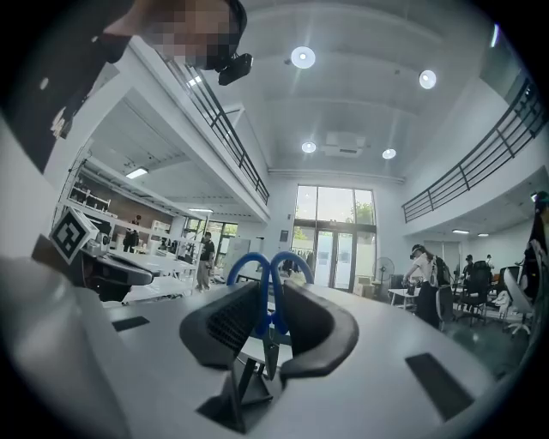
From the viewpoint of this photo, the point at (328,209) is 5.17 m away.
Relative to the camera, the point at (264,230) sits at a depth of 5.30 m.
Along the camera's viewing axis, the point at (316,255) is 4.75 m out.
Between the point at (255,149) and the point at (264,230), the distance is 3.16 m.
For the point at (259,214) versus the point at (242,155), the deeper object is the point at (259,214).
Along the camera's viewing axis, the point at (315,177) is 5.58 m out.
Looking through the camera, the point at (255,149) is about 4.34 m away.
